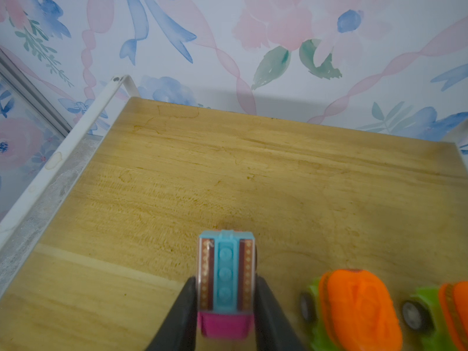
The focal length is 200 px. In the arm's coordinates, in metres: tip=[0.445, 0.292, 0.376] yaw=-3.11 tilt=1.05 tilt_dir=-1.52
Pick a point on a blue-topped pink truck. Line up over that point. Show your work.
Blue-topped pink truck: pixel (226, 261)
Where the gripper would land: (223, 287)
Error right in the picture ≈ 0.002 m
Error up in the picture ≈ 0.007 m
Picture right, in the arm's axes = (cos(yaw), sin(yaw)) = (cos(-3.11), sin(-3.11)) = (-1.000, -0.032)
Picture up, in the arm's axes = (-sin(yaw), cos(yaw)) = (0.032, -1.000)
Move = error right × picture right + error up × picture up = 0.002 × (-1.000, -0.032) + 0.007 × (0.032, -1.000) = (-0.002, -0.007) m
Goal = tip + move = (0.445, 0.292) + (-0.002, -0.007) = (0.443, 0.285) m
Length of the move = √((-0.002)² + (-0.007)²) = 0.007 m
Lined up before moving (within 0.02 m)? 0.007 < 0.02, so yes
